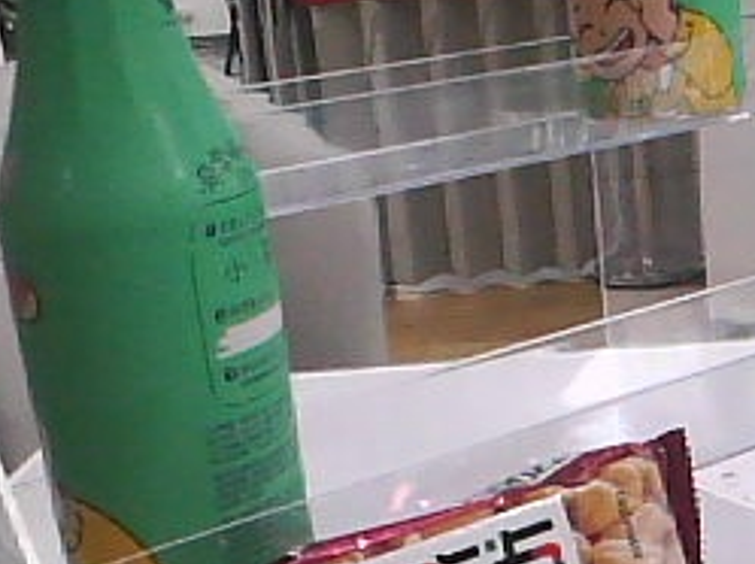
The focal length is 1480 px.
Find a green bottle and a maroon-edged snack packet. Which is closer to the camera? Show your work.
Green bottle: pixel (134, 241), depth ≈ 35.7 cm
Maroon-edged snack packet: pixel (580, 538), depth ≈ 39.6 cm
Depths: 35.7 < 39.6
Closer to the camera: green bottle
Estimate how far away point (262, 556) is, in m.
0.382
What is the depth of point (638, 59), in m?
0.537
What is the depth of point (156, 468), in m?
0.374
